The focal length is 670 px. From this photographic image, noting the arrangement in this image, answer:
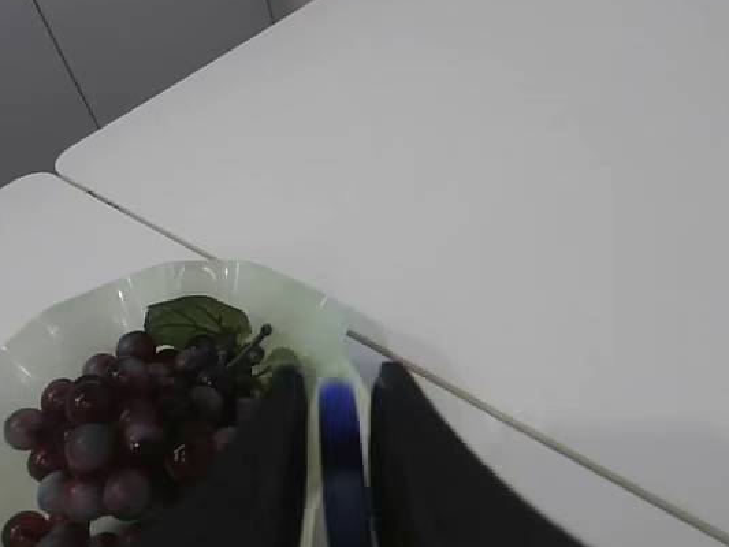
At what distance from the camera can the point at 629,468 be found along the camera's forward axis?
310 mm

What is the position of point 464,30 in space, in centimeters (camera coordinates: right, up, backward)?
(10.2, 24.8, -68.0)

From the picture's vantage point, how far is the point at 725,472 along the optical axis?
302 mm

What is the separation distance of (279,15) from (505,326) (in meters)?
1.086

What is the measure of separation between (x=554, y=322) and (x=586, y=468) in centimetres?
8.9

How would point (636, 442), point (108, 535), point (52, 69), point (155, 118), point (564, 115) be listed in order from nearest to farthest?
point (108, 535) < point (636, 442) < point (564, 115) < point (155, 118) < point (52, 69)

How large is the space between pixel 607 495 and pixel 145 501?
0.636ft

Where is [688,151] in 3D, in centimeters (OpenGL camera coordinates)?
(22.3, 8.5, -47.0)

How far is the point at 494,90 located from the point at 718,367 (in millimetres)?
320

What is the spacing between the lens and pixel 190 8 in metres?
1.146

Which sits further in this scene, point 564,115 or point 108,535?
point 564,115

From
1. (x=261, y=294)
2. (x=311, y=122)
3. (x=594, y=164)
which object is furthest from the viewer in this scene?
(x=311, y=122)

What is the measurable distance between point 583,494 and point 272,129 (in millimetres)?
418

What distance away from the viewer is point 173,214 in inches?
21.00

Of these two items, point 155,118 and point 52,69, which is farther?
point 52,69

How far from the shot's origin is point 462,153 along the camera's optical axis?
51.8 cm

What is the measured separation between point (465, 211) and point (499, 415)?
0.546 ft

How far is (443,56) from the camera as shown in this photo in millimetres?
647

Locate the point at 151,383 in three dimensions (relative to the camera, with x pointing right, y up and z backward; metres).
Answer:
(-0.094, -0.049, -0.297)

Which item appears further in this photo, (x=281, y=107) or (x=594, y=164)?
(x=281, y=107)

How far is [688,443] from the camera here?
0.314 meters

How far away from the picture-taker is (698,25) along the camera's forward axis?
0.597 meters

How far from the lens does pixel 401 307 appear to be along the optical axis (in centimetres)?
41.0
